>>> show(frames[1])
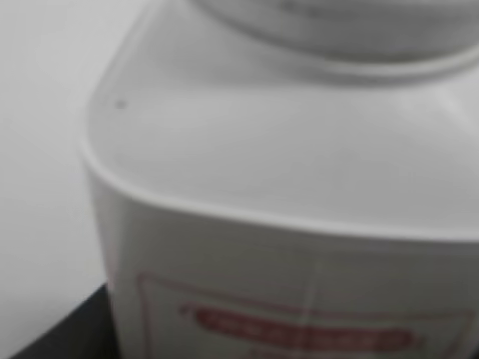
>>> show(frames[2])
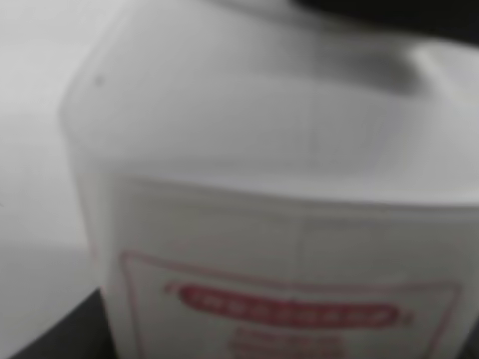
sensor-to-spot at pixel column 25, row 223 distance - 0.154 m
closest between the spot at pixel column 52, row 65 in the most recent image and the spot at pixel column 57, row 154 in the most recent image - the spot at pixel column 57, row 154 in the most recent image
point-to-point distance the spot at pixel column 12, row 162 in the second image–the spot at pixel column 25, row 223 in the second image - 0.029 m
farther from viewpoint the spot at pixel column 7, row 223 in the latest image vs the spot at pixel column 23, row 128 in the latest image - the spot at pixel column 23, row 128 in the latest image
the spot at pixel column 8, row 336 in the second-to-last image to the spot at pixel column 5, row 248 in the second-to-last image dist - 0.035 m
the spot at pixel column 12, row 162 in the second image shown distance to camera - 0.172 m
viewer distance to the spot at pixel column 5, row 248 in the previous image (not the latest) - 0.182 m
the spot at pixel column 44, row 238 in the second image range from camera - 0.150 m
